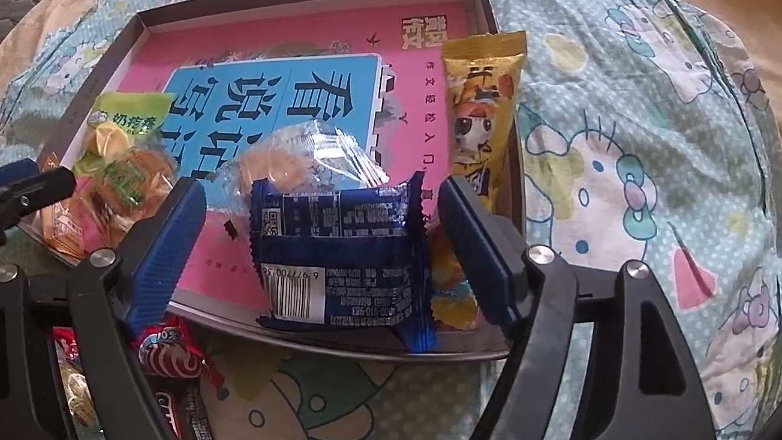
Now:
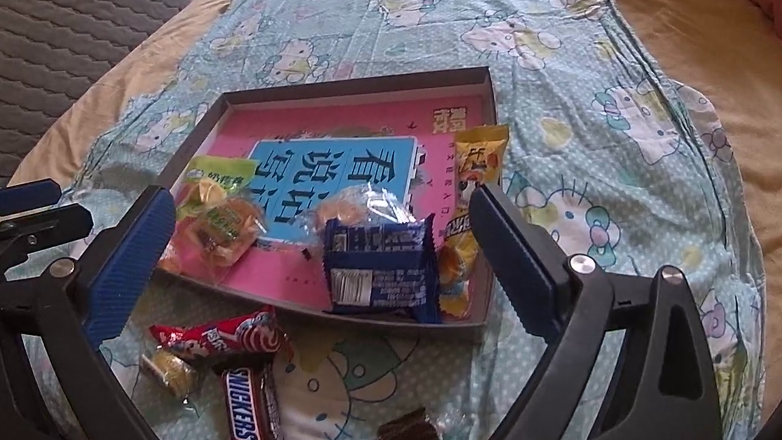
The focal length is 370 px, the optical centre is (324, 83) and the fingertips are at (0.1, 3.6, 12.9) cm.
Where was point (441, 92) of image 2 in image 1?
out of view
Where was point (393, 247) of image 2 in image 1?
[357, 230]
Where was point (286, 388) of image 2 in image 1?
[221, 421]
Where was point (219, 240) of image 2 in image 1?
[117, 207]
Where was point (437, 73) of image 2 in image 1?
out of view
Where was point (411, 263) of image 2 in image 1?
[387, 258]
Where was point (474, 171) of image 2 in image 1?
[480, 103]
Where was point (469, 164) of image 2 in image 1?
[471, 91]
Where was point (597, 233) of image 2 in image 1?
[632, 191]
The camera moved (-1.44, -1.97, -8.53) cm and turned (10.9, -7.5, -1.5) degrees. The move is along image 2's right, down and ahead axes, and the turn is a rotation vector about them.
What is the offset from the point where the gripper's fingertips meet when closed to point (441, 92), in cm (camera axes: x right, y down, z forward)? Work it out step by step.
Same point in image 1: out of view, so can't triangulate
Depth ≈ 33.4 cm
Right of the camera ≈ 10.9 cm
Down from the camera ≈ 0.8 cm
Offset = (right, down, depth) − fingertips = (10.9, 0.8, 33.4) − (0.1, 3.6, 12.9) = (10.8, -2.8, 20.5) cm
Between the fingers? no
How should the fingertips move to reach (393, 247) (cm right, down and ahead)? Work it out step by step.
Same point in image 1: (357, 230)
Lens distortion: too large to triangulate
Depth ≈ 19.1 cm
Right of the camera ≈ 3.9 cm
Down from the camera ≈ 9.2 cm
Offset = (right, down, depth) − fingertips = (3.9, 9.2, 19.1) − (0.1, 3.6, 12.9) = (3.8, 5.6, 6.2) cm
Between the fingers? no
